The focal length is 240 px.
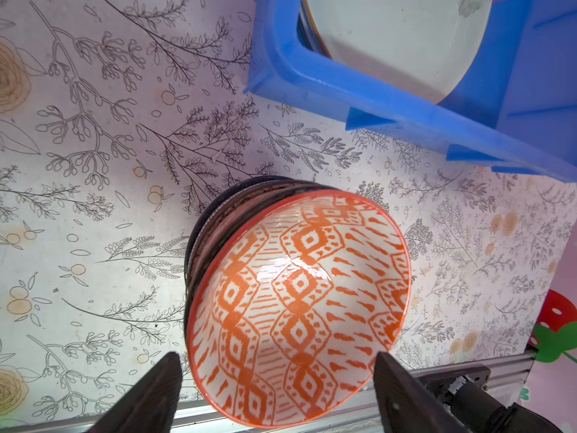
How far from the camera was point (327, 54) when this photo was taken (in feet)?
0.56

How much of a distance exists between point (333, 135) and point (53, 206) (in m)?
0.23

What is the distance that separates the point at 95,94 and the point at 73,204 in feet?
0.24

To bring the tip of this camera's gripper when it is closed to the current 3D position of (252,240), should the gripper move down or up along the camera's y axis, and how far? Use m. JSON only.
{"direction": "up", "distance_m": 0.042}

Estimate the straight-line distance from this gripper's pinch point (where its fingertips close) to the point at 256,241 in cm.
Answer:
6.6

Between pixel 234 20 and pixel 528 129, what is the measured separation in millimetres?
353

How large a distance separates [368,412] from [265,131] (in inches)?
15.36

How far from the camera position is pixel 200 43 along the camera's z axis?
0.18 m

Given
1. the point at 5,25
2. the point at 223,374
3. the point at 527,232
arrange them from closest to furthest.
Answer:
the point at 223,374
the point at 5,25
the point at 527,232

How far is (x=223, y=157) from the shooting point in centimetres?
20.2

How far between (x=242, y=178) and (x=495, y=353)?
608 millimetres

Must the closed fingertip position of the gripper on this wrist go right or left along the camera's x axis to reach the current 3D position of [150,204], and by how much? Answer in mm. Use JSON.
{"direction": "left", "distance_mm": 104}

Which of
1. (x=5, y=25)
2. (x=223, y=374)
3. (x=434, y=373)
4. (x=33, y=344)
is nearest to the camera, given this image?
(x=223, y=374)

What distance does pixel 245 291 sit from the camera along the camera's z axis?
148mm

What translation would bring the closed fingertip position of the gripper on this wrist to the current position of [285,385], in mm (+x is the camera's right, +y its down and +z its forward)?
(2, 38, 47)

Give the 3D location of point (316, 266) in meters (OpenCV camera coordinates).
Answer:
(0.018, 0.032, 0.164)

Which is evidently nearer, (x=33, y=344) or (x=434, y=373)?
(x=33, y=344)

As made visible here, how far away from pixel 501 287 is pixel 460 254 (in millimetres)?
159

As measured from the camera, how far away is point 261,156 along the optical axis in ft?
0.71

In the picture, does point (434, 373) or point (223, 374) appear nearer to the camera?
point (223, 374)

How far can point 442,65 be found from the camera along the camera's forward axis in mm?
233

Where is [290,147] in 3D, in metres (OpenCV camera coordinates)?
(0.001, -0.059, 0.226)

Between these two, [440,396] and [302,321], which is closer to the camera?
[302,321]

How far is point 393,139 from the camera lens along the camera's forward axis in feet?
0.90

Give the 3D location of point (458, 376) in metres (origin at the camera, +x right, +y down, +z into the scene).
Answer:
(0.297, 0.262, 0.426)

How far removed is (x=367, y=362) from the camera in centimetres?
14.3

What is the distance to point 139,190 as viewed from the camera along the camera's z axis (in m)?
0.18
